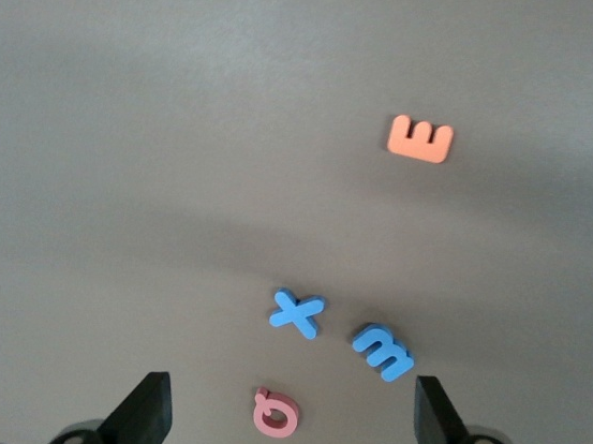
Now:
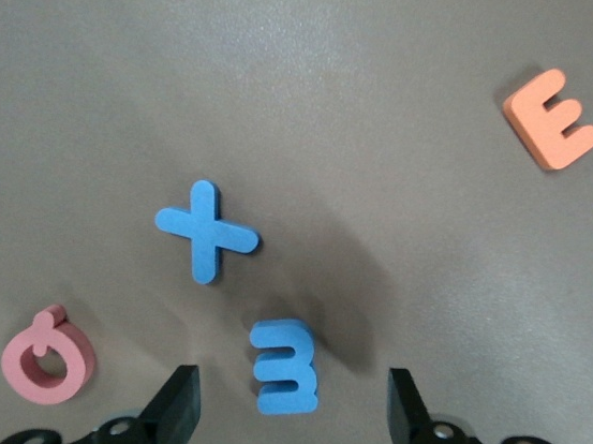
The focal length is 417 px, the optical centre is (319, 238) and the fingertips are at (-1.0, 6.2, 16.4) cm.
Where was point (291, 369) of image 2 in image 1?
[385, 351]
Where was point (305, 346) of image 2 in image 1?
[384, 336]
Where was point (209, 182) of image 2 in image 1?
[281, 291]
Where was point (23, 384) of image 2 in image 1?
[271, 431]
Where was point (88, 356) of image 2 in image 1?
[292, 404]
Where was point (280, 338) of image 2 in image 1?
[369, 339]
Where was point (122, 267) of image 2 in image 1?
[274, 353]
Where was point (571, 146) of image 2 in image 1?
[438, 144]
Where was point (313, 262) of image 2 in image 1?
[357, 292]
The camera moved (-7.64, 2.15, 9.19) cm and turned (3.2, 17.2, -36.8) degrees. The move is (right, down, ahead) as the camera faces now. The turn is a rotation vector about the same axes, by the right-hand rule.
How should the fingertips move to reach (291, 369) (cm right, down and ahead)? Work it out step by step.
Match in image 1: (385, 351)
Lens distortion: small
Without the rotation = (385, 351) rotated by (-3.2, -17.2, 36.8) degrees = (175, 356)
Parallax in x = 175 − 291 = -116 px
Pixels from centre = 175 − 319 = -144 px
Depth = (focal length × move right − pixels from centre × move ahead) / parallax = (417 × (-7.64) − (-144) × 9.19) / (-116) = (-3185.88 − (-1323.36)) / (-116) = -1862.52 / (-116) = 16.1 cm
Right of the camera = (x − centre x) × depth / focal length = (291 − 319) × 16.1 / 417 = -1.1 cm
Down from the camera = (y − centre y) × depth / focal length = (369 − 238) × 16.1 / 417 = 5.1 cm
From the fingertips = (right, down, depth) − fingertips = (-1.1, 5.1, 16.1) − (-1.0, 6.2, 16.4) = (-0.1, -1.1, -0.3) cm
Between the fingers? maybe
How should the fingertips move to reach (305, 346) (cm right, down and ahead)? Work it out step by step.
Match in image 1: (384, 336)
Lens distortion: small
Without the rotation = (384, 336) rotated by (-3.2, -17.2, 36.8) degrees = (184, 342)
Parallax in x = 184 − 305 = -121 px
Pixels from centre = 184 − 319 = -135 px
Depth = (focal length × move right − pixels from centre × move ahead) / parallax = (417 × (-7.64) − (-135) × 9.19) / (-121) = (-3185.88 − (-1240.65)) / (-121) = -1945.23 / (-121) = 16.1 cm
Right of the camera = (x − centre x) × depth / focal length = (305 − 319) × 16.1 / 417 = -0.5 cm
Down from the camera = (y − centre y) × depth / focal length = (346 − 238) × 16.1 / 417 = 4.2 cm
From the fingertips = (right, down, depth) − fingertips = (-0.5, 4.2, 16.1) − (-1.0, 6.2, 16.4) = (0.5, -2.0, -0.3) cm
Between the fingers? no
